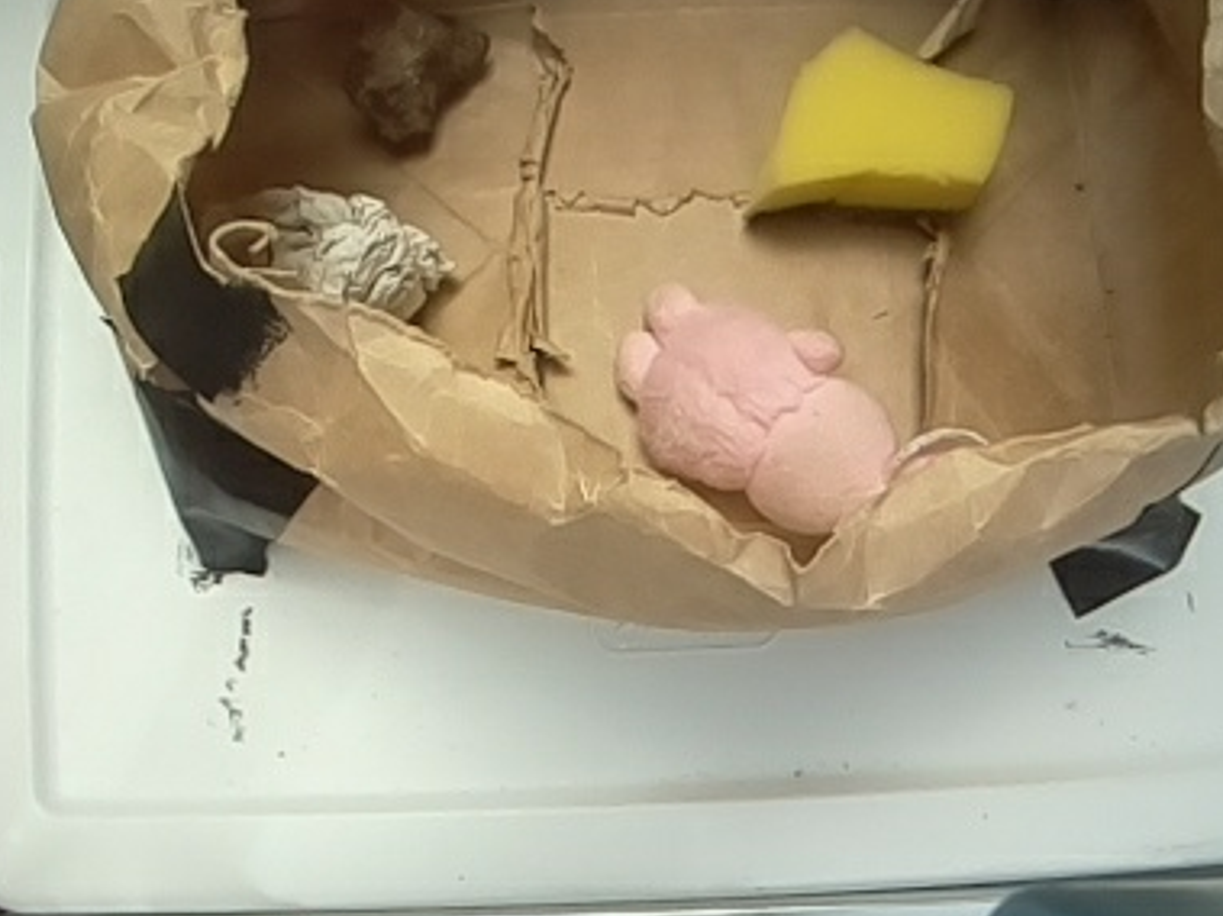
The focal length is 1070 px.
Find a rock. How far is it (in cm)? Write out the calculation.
Location: (414, 69)
Edges: (369, 123), (451, 16)
Size in pixels = √((451 − 369)² + (123 − 16)²) = 135 px
Real size ≈ 3.6 cm
Distance from the camera = focal length × real size ÷ size in pixels = 1070 × 3.6 ÷ 135 = 28.5 cm
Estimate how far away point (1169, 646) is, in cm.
27.4
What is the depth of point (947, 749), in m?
0.274
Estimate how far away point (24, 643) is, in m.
0.287
